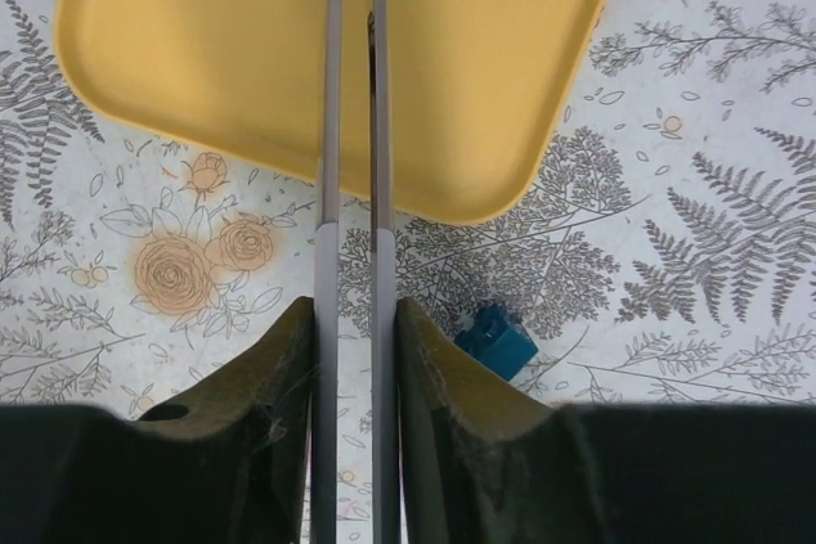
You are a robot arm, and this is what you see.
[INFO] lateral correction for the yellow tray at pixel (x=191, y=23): Left.
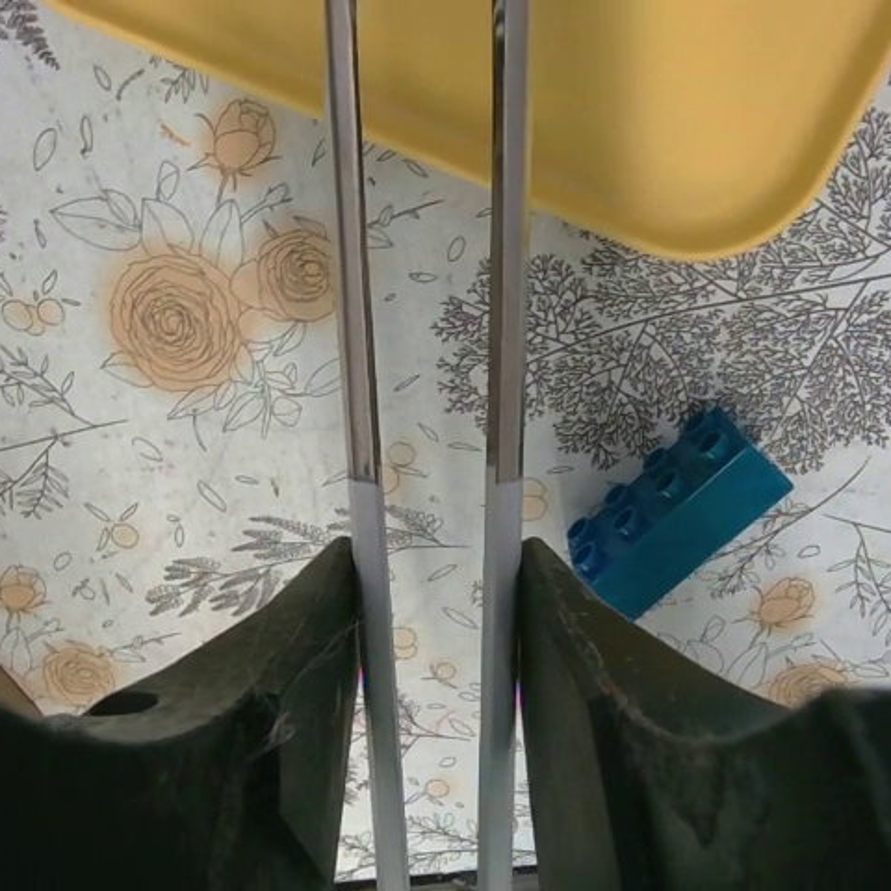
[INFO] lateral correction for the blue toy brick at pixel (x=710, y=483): Right.
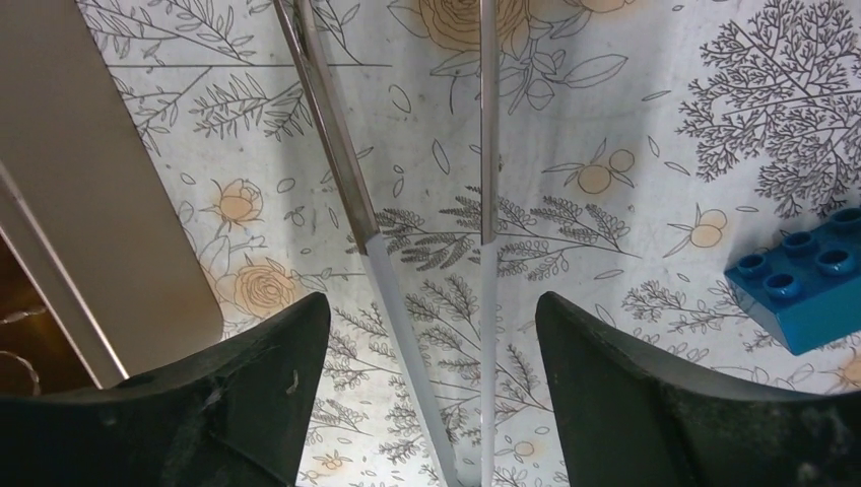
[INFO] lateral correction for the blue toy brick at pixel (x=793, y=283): Right.
